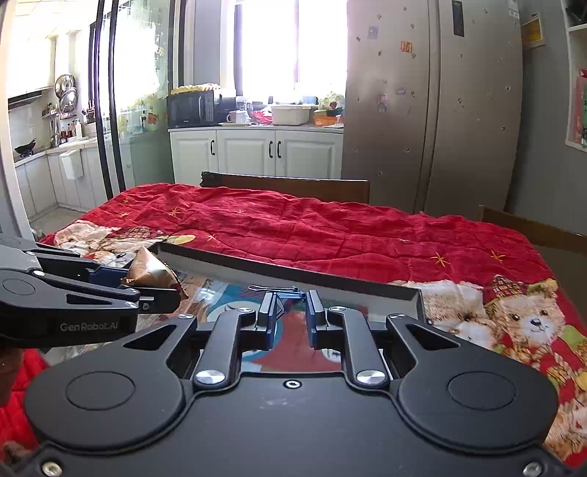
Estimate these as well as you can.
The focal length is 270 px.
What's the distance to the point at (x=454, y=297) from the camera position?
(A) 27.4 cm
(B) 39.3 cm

A

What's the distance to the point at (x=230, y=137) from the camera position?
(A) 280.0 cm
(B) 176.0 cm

B

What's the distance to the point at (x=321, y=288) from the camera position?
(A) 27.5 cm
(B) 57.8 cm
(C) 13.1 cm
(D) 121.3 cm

A

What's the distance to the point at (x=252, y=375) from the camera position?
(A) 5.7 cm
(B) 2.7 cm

A

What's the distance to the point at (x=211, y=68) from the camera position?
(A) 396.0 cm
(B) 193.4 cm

B

